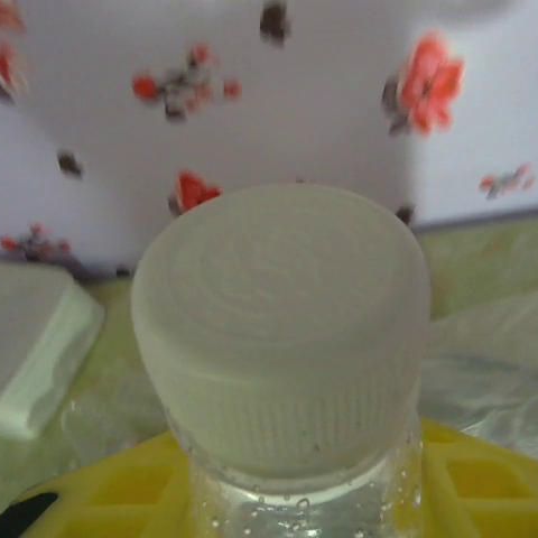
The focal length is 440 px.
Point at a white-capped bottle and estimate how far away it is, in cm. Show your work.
Position in the image: (281, 296)
Opposite edges: (144, 361), (419, 361)
Size in pixels = 419 - 144 = 275 px
True size ~ 4.0 cm
Depth = focal length * true size / size in pixels = 440 * 4.0 / 275 = 6.4 cm
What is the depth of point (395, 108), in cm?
49.8
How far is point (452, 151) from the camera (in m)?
0.545
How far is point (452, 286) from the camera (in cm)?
57.8
